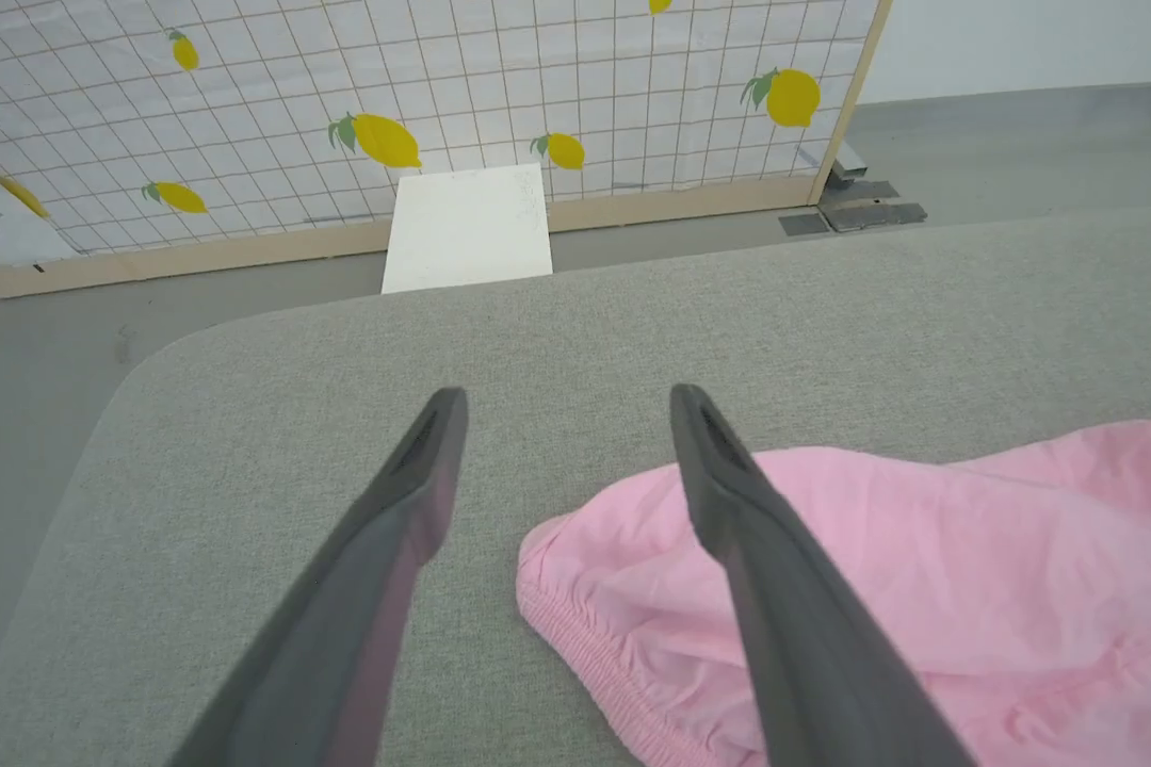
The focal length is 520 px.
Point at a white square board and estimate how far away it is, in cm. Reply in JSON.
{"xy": [469, 228], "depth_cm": 71.9}
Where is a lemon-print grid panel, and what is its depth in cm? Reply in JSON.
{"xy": [378, 108], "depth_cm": 70.3}
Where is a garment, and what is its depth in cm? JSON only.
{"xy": [933, 574], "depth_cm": 18.2}
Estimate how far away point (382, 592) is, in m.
0.067
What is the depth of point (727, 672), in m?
0.174
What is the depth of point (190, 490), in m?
0.274
